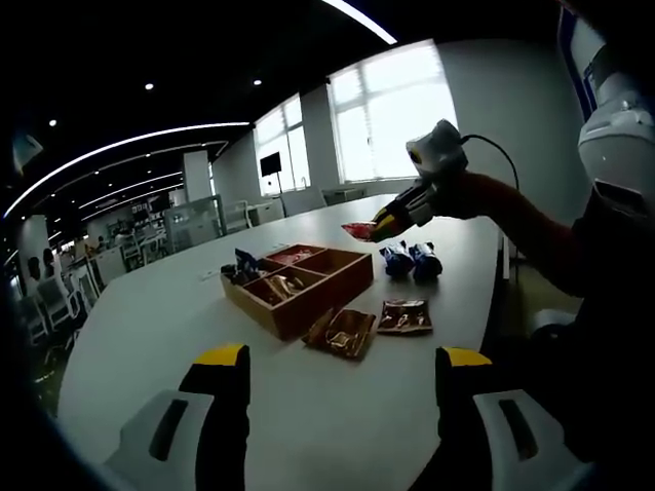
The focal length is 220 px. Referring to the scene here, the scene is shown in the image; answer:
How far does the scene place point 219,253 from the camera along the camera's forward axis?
75.1 centimetres

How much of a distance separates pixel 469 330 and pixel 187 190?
19.452 ft

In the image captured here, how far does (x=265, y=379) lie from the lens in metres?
0.185

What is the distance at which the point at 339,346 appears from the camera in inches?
8.28

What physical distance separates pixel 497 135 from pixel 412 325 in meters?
2.334

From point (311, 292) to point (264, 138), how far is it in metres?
4.687

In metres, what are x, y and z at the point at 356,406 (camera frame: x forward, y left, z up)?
(0.144, -0.023, -0.136)

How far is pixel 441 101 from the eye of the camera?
173.8 cm

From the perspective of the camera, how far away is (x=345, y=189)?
2.913 m

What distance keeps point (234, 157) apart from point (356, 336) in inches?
232.26

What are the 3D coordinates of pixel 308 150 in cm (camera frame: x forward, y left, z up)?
(328.9, 32.5, 155.5)

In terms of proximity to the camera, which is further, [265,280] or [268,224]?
[268,224]

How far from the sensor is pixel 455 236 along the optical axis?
0.524 metres

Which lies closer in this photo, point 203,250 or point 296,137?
point 203,250

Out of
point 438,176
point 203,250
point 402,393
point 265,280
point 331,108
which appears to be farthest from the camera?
point 331,108

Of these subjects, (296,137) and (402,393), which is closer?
(402,393)

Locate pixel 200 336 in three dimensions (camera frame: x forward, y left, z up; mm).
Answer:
(262, 193, -134)

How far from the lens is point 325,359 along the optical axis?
208mm

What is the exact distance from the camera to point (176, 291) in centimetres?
44.2

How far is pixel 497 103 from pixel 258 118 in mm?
4339

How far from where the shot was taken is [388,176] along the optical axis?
2.548m

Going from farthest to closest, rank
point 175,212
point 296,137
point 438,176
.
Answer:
point 296,137
point 175,212
point 438,176

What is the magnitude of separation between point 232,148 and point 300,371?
6022 mm
